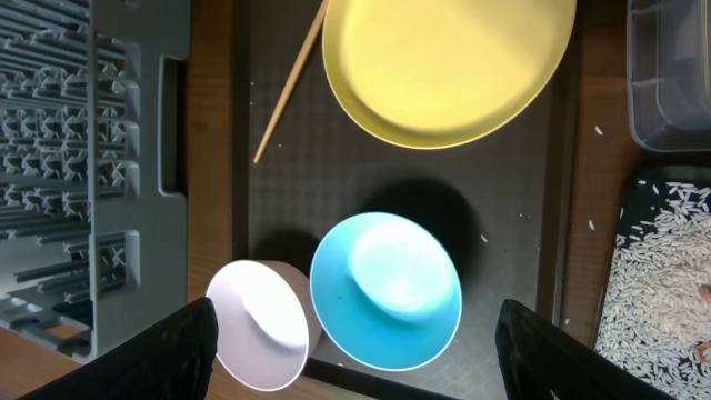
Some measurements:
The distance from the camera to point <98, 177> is 0.335m.
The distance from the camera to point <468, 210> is 0.283m.
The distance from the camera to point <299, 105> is 0.342m.
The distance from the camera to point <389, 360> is 0.275m.
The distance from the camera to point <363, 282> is 0.323m.
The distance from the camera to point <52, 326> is 0.414m.
